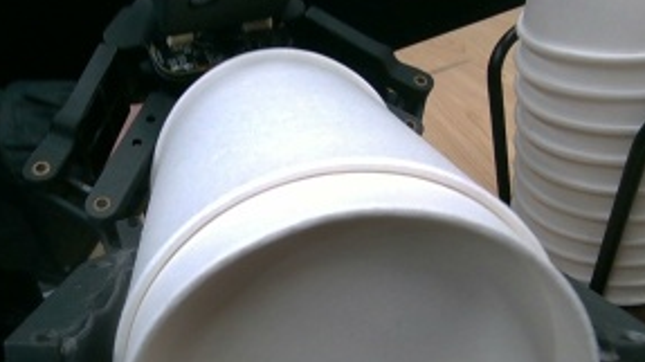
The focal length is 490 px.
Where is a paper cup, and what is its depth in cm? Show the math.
Location: (333, 342)
Opposite edges: (133, 286), (567, 286)
Size in the image = 567 - 133 = 434 px
Actual size: about 5.5 cm
Distance = focal length * actual size / size in the image = 490 * 5.5 / 434 = 6.2 cm
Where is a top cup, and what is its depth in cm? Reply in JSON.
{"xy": [605, 21], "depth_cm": 16.4}
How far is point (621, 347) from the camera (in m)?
0.067
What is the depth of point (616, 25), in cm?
16.2
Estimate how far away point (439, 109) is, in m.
0.430
